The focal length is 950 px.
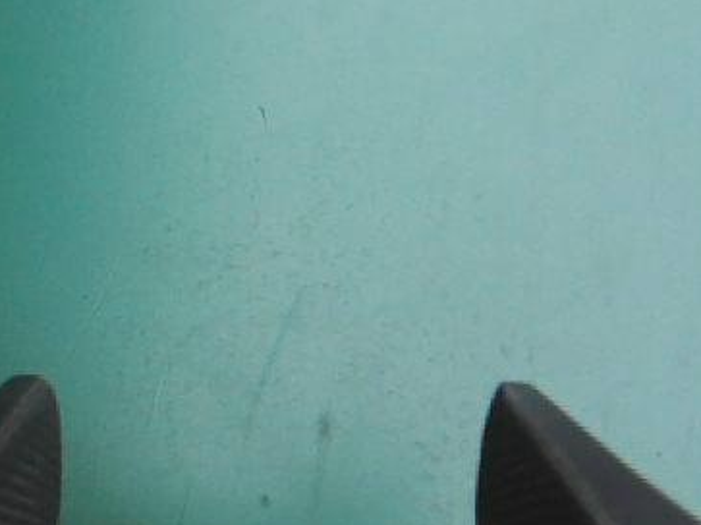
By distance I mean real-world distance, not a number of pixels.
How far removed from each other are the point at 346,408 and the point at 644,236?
0.15 metres

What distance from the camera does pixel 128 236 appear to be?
0.42 meters

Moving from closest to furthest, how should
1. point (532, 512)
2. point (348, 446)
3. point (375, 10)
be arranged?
point (532, 512), point (348, 446), point (375, 10)

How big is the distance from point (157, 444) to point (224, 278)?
0.250ft

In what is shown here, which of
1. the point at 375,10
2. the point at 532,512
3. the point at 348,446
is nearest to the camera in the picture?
the point at 532,512

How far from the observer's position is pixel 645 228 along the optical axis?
42.7 centimetres

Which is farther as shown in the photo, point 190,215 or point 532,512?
point 190,215

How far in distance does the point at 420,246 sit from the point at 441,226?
0.043 feet

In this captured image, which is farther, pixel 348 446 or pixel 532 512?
pixel 348 446

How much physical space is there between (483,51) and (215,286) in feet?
0.55

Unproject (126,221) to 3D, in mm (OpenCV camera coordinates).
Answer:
(-102, -19, 426)

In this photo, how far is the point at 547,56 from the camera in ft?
1.47

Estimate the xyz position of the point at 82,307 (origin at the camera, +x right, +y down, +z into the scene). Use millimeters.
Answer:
(-119, 20, 416)

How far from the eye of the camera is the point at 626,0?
1.492 ft

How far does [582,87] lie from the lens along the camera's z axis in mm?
443

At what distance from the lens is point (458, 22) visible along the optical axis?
452mm

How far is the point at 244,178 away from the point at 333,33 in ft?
0.27

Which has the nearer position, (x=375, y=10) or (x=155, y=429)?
(x=155, y=429)

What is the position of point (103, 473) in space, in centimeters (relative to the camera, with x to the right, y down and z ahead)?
(-10.3, 8.8, 39.8)

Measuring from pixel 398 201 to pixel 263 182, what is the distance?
6.2 centimetres

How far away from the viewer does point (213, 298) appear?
1.369 ft

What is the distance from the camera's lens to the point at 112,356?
0.41 metres

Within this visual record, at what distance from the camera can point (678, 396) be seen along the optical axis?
0.41 m
